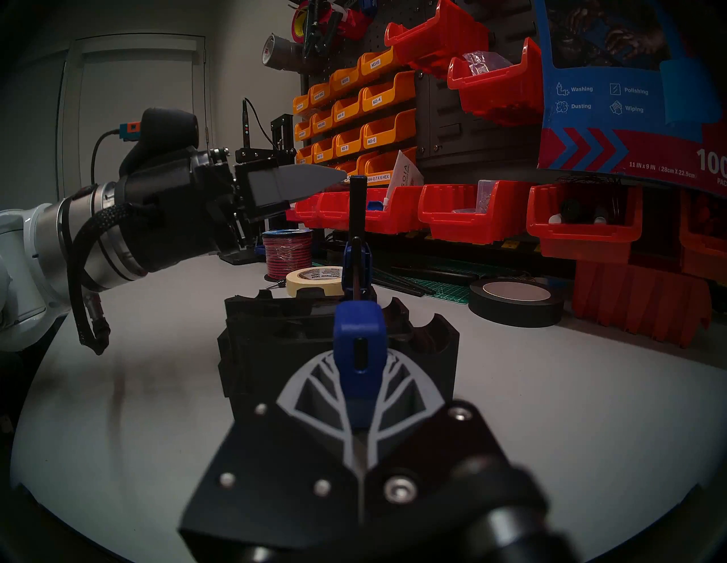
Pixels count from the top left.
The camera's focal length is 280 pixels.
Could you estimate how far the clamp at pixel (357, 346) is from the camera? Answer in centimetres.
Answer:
Around 10.9 cm.
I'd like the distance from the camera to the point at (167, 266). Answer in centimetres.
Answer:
Around 18.8 cm.
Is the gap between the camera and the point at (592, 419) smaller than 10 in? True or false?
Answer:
True.
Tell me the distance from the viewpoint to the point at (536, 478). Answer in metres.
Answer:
Around 0.116 m.
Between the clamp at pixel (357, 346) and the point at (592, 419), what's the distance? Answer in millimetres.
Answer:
Around 167 mm.
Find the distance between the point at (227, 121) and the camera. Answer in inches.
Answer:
Around 68.2 in.
